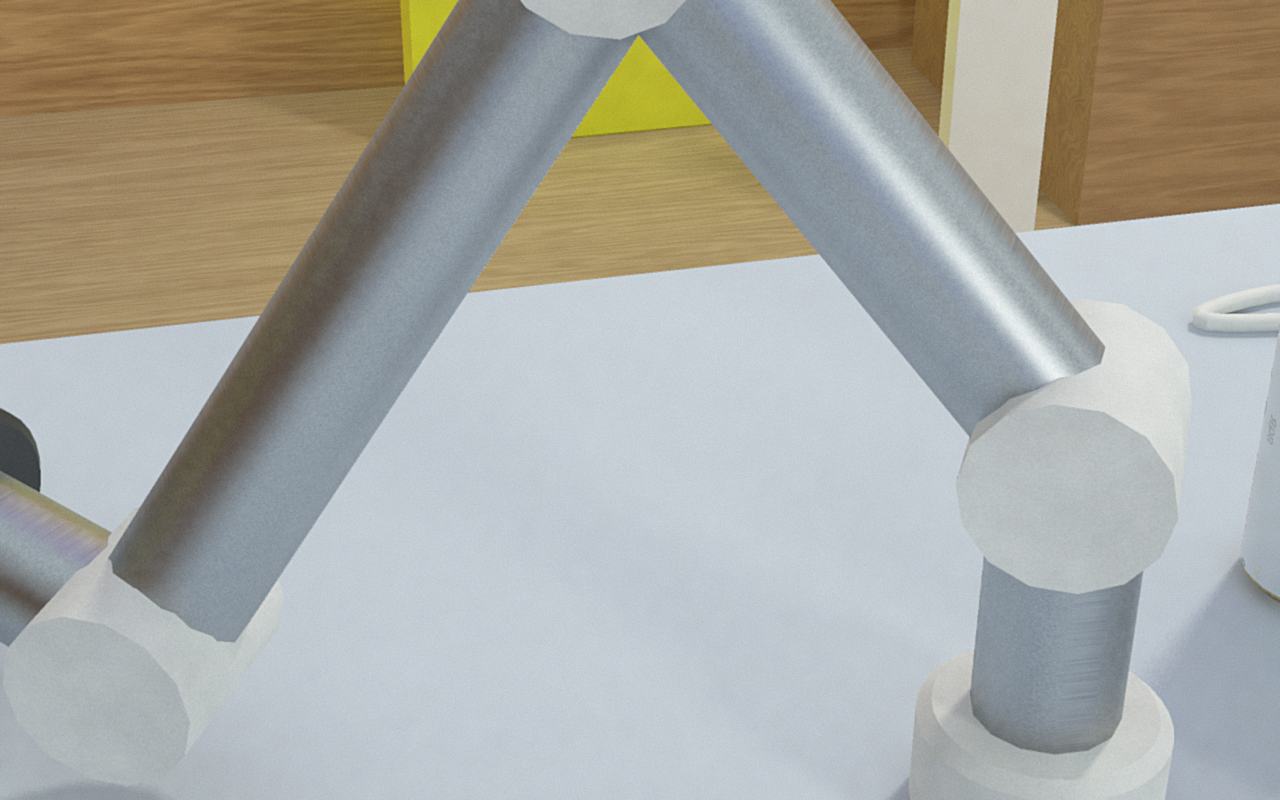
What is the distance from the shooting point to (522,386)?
0.782m

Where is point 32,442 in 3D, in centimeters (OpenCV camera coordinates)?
(-17.1, 1.2, 59.5)

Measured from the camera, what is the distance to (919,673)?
2.070 feet

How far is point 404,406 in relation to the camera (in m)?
0.769

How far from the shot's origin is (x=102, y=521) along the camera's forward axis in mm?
702

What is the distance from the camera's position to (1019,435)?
49.2 cm

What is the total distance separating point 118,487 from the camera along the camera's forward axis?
720 mm

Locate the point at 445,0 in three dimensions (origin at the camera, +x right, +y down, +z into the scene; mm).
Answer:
(-255, -525, 2772)

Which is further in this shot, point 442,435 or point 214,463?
point 442,435

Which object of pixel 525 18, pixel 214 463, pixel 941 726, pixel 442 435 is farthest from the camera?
pixel 442 435

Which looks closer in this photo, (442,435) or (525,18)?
(525,18)

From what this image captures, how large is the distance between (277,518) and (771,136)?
6.08 inches

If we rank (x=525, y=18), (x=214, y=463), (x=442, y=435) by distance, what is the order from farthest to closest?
(x=442, y=435), (x=214, y=463), (x=525, y=18)

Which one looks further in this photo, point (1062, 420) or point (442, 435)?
point (442, 435)

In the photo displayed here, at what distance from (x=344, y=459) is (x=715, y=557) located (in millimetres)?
193

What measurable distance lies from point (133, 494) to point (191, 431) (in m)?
0.200

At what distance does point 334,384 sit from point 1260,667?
0.301 meters

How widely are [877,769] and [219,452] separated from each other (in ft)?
0.679

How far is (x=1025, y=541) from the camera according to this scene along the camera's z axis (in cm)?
50.5

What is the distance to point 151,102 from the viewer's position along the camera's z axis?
9.894 feet

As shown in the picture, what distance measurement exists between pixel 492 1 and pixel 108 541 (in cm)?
18.2

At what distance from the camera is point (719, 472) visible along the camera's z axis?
73.0 cm

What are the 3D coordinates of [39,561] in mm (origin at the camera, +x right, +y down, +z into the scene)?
(-156, 42, 547)
